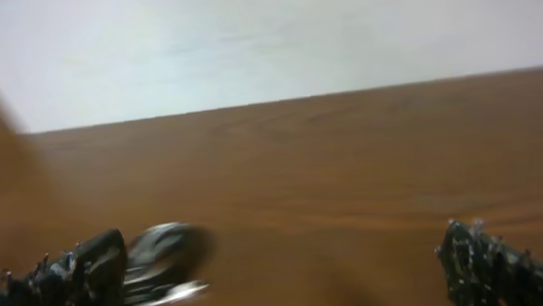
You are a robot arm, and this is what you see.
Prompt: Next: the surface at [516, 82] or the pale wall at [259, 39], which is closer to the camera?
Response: surface at [516, 82]

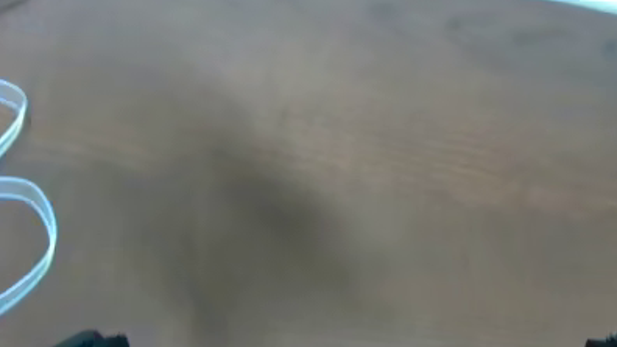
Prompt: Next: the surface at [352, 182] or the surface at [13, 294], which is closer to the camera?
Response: surface at [13, 294]

